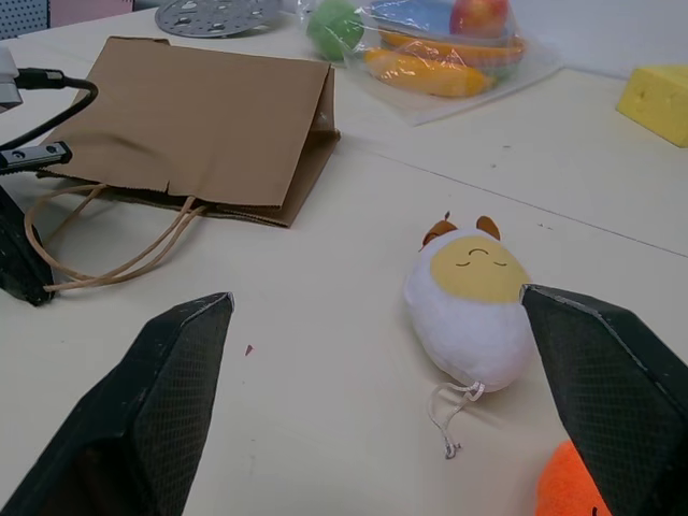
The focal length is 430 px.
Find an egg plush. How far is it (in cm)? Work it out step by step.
Position in the image: (462, 289)
Opposite edges: (419, 337), (524, 269)
Span in pixels = √((524 − 419)² + (337 − 269)²) = 125 px
Real span ≈ 5.9 cm
Depth = focal length × real span / span in pixels = 430 × 5.9 / 125 = 20.3 cm
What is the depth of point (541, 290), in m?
0.10
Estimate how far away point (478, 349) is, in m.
0.18
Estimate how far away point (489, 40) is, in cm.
49.8
